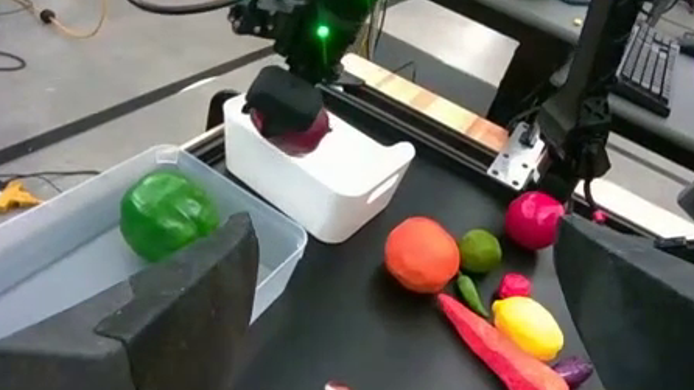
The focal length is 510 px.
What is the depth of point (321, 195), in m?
0.505
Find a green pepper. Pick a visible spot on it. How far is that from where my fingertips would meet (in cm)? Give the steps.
Where the fingertips would meet: at (410, 237), depth ≈ 11.0 cm
Green pepper: at (167, 207), depth ≈ 43.9 cm
Ahead = object depth − fingertip depth = 43.9 − 11.0 = 32.9 cm
Right of the fingertips ≈ -18.2 cm
Down from the fingertips ≈ 3.2 cm
Straight-line distance = √(ahead² + right² + down²) = √(32.9² + (-18.2)² + 3.2²) = 37.7 cm
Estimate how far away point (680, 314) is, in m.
0.070
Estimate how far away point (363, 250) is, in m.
0.549
